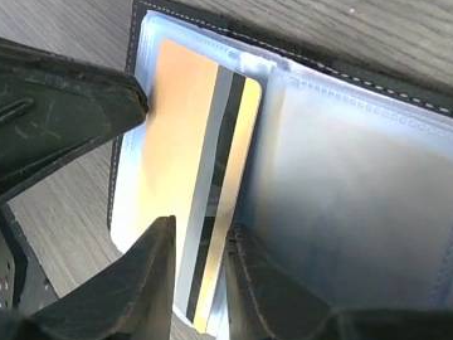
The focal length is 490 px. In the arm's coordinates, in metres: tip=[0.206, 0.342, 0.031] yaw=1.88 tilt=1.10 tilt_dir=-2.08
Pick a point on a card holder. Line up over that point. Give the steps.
Card holder: at (370, 178)
Spot straight below the gripper: (215, 231)
Gap right in the image ≈ 0.052 m
Gap up in the image ≈ 0.024 m
Image right, in the arm's axes = (cos(yaw), sin(yaw)) = (cos(1.88), sin(1.88)) = (-0.304, 0.953)
Image up, in the arm's axes = (-sin(yaw), cos(yaw)) = (-0.953, -0.304)
Move = gap right × image right + gap up × image up = 0.052 × (-0.304, 0.953) + 0.024 × (-0.953, -0.304) = (-0.039, 0.042) m
New position = tip + move = (0.206, 0.342) + (-0.039, 0.042) = (0.167, 0.384) m
Distance to move = √((-0.039)² + 0.042²) = 0.057 m
Lined up to begin with (within 0.02 m)? 0.057 ≥ 0.02, so no
